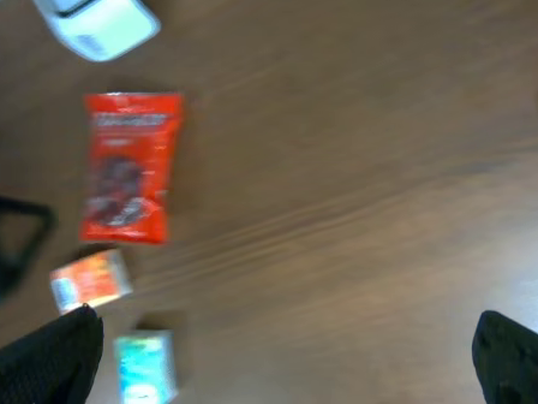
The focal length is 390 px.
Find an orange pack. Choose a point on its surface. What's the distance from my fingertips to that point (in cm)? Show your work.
Where the fingertips would meet: pixel (285, 330), depth ≈ 9.5 cm
Orange pack: pixel (136, 119), depth ≈ 42.3 cm
Ahead = object depth − fingertip depth = 42.3 − 9.5 = 32.8 cm
Right of the fingertips ≈ -16.2 cm
Down from the fingertips ≈ -10.8 cm
Straight-line distance = √(ahead² + right² + down²) = √(32.8² + (-16.2)² + (-10.8)²) = 38.1 cm
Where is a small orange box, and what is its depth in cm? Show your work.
Location: (90, 283)
Edges: (54, 293), (125, 270)
Size in pixels = √((125 − 54)² + (293 − 270)²) = 75 px
Actual size ≈ 8.4 cm
Depth = focal length × actual size / size in pixels = 390 × 8.4 / 75 = 43.7 cm
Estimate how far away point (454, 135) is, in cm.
37.2
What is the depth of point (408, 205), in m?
0.381
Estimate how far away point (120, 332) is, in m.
0.453
